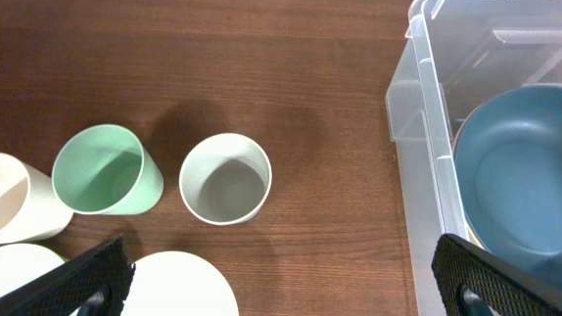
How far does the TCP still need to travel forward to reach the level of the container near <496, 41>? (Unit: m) approx. 0.248 m
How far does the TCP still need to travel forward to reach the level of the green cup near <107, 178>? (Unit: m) approx. 0.206 m
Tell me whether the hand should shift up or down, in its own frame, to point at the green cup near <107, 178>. down
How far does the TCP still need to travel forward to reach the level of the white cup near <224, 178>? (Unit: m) approx. 0.225 m
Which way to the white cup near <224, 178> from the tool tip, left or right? left
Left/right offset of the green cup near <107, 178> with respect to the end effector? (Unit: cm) left: 18.6 cm
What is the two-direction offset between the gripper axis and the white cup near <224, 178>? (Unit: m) left: 0.068 m and down: 0.119 m
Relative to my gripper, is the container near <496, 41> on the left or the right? right
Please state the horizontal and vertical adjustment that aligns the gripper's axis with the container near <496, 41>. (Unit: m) right: 0.205 m and up: 0.024 m
